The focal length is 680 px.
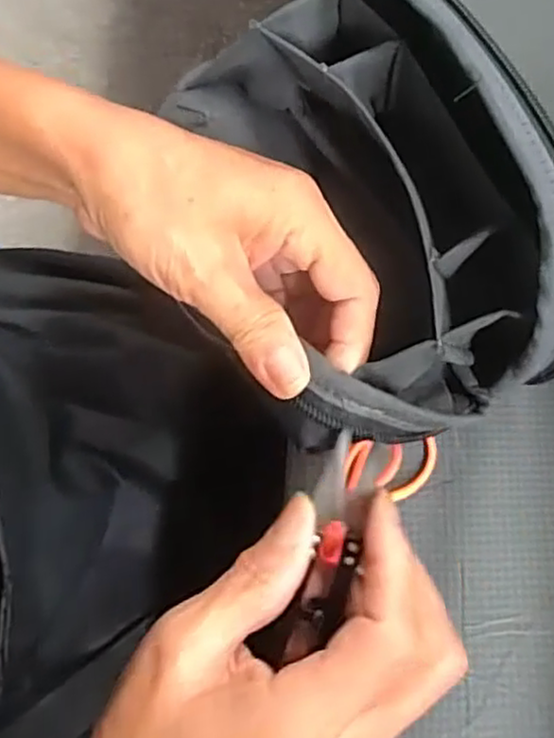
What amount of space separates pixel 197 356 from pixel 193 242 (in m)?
0.230

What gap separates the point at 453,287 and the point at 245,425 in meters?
0.230

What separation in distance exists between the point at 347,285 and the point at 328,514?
75 millimetres

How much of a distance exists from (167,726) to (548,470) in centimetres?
17.0

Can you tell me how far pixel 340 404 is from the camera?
0.746ft

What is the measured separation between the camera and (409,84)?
24.0 cm

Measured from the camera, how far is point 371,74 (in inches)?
9.05

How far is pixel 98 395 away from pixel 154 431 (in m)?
0.039

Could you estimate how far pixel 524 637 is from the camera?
0.290m

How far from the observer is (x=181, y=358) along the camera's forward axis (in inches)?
17.10

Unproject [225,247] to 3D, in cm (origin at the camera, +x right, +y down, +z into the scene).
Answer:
(-1.5, -4.1, 21.3)

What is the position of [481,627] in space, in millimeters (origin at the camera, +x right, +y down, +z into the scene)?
(82, 94, 290)

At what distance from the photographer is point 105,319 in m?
0.435

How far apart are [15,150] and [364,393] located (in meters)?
0.138

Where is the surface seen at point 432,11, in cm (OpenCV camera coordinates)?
(5.0, -11.5, 19.3)

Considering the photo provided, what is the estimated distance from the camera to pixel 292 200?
0.690 feet

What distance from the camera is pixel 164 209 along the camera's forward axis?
20.4 centimetres

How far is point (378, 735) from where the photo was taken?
220mm
